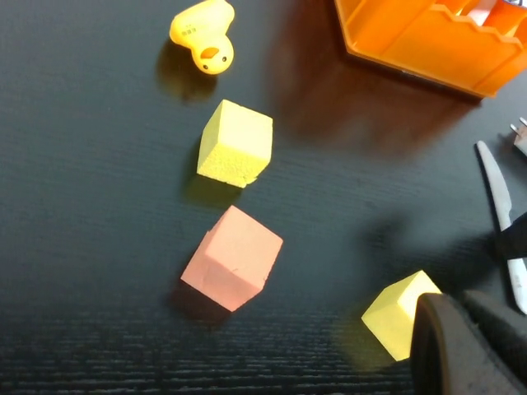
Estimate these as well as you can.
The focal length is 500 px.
What's the distance to the yellow block at (390, 316) from the camera position?
A: 0.461m B: 0.319m
B: 0.319m
Is the pink block at (231, 263)'s width bigger than 0.02m?
A: Yes B: No
A: Yes
Give me the depth of the pink block at (231, 263).
A: 0.260m B: 0.552m
A: 0.260m
depth of the yellow cube at (236, 139)
A: 0.149m B: 0.307m
B: 0.307m
What is the Euclidean distance between the yellow block at (390, 316) and the yellow cube at (236, 139)?
A: 0.292m B: 0.149m
B: 0.149m
